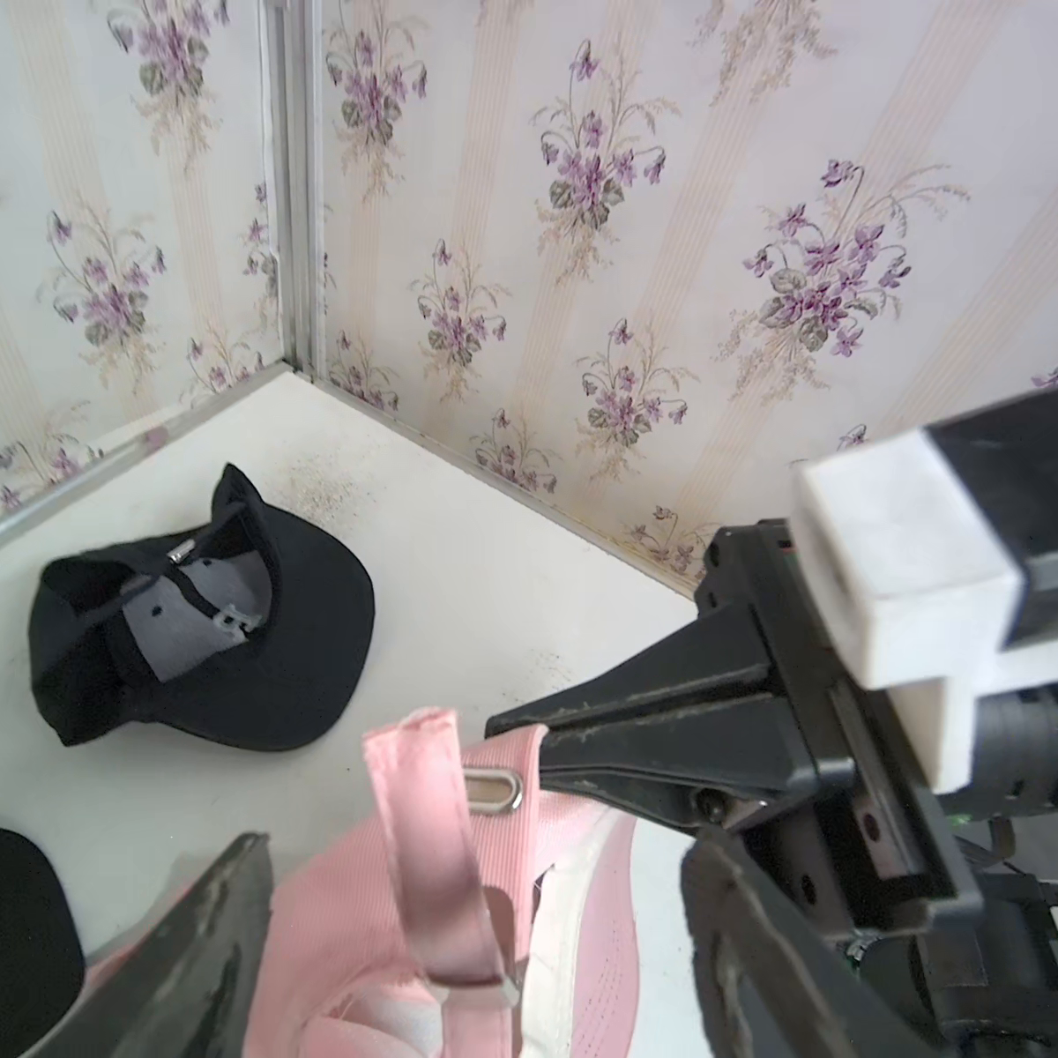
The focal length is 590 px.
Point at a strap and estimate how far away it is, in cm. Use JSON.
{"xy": [414, 762], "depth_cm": 11.5}
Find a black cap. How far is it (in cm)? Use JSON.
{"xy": [261, 696], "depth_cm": 44.6}
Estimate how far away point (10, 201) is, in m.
0.458
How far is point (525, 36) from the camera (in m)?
0.496
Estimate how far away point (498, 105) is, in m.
0.535
